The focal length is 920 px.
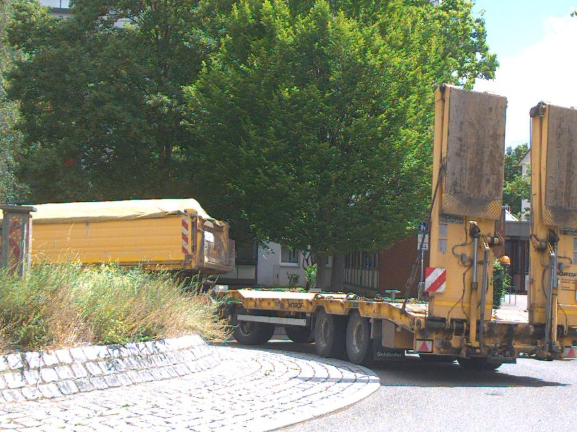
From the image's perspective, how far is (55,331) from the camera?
8688 millimetres

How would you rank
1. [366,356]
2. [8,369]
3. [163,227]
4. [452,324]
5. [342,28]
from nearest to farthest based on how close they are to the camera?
[8,369] → [452,324] → [366,356] → [163,227] → [342,28]

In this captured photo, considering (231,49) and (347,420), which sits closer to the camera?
(347,420)

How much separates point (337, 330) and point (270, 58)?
11302 mm

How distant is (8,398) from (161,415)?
132 cm

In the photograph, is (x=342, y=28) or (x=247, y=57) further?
(x=247, y=57)

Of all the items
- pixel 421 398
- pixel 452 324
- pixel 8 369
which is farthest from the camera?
pixel 452 324

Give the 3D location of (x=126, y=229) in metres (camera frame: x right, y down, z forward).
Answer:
(-3.59, 0.30, 20.59)

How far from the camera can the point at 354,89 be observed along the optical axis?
2376 cm

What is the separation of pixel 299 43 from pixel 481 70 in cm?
1234

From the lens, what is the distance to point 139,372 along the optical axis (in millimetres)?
9302

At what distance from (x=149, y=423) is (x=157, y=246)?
43.4ft

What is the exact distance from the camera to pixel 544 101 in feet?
38.6

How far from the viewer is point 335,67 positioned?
76.1 ft

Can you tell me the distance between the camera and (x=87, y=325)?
9.23 metres

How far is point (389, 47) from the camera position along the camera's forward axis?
23578mm

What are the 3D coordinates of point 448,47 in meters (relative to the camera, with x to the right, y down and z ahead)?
(5.30, -5.32, 30.19)

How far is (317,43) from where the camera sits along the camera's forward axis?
2388cm

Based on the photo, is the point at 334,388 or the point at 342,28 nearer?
the point at 334,388

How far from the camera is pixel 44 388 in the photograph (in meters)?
8.14

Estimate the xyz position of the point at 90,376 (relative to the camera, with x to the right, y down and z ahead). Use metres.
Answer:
(-1.85, 1.44, 8.66)

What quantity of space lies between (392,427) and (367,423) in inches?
10.1

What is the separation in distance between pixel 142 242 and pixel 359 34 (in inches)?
310
